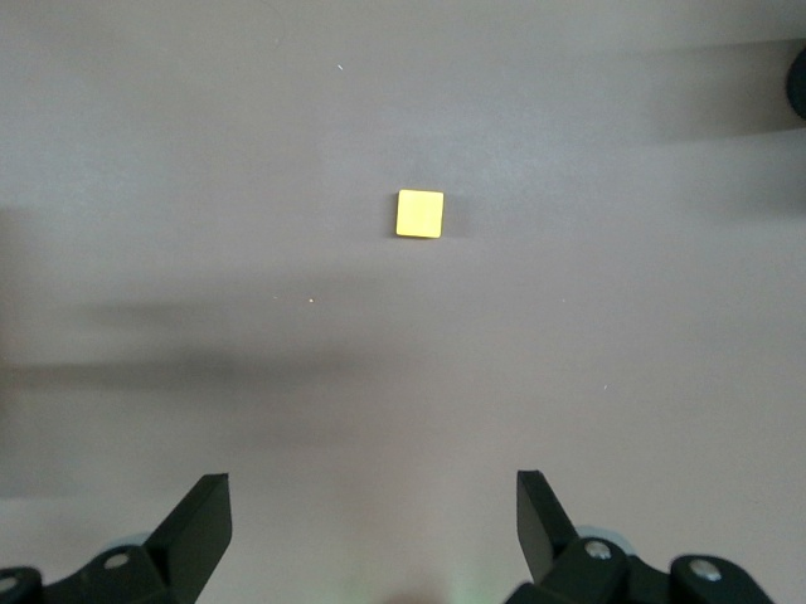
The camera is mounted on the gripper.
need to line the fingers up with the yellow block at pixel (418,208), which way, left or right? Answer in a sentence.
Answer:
With the gripper as reference, the yellow block at pixel (418,208) sits to the right.
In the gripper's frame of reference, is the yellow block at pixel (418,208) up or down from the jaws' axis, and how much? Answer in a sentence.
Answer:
The gripper's vertical error to the yellow block at pixel (418,208), expressed in its own frame, is 0.122 m up.
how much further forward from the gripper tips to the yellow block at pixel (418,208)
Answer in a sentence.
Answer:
In the pointing direction, the distance still to close between the jaws and the yellow block at pixel (418,208) is 0.399 m.
